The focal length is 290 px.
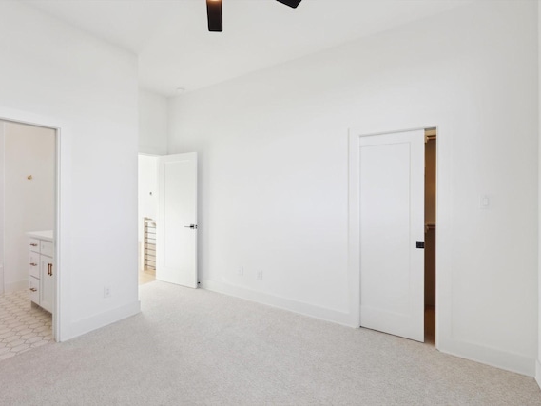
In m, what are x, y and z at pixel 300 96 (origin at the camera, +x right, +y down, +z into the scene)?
(0.36, -1.25, 3.42)

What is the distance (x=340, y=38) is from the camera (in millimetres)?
3031

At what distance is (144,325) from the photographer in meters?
3.04

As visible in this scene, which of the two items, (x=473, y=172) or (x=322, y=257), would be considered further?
(x=322, y=257)

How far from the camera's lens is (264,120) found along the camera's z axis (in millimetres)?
3708

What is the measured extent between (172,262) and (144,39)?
10.2ft

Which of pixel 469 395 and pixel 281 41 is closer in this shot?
pixel 469 395

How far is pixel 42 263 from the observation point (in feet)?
10.5

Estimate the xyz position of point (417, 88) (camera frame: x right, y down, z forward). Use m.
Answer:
(1.36, -1.06, 2.72)

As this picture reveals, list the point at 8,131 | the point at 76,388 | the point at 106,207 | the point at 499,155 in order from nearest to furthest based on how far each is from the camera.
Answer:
the point at 76,388
the point at 499,155
the point at 106,207
the point at 8,131

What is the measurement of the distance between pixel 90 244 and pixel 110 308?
749mm

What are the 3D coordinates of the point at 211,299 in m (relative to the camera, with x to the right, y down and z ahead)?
(-0.79, 1.29, 3.85)

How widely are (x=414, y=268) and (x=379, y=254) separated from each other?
1.08 ft

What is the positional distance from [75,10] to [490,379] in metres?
4.56

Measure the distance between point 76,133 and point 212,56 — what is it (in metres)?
1.71

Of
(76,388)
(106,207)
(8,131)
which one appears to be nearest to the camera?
(76,388)

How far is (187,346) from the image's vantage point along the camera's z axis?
8.55 ft

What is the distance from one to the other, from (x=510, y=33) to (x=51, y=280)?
4.82 m

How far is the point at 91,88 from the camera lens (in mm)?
2925

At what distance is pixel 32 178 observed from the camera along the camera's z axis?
4.40 metres

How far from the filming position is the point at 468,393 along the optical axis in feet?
6.69

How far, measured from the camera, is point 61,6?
248 centimetres
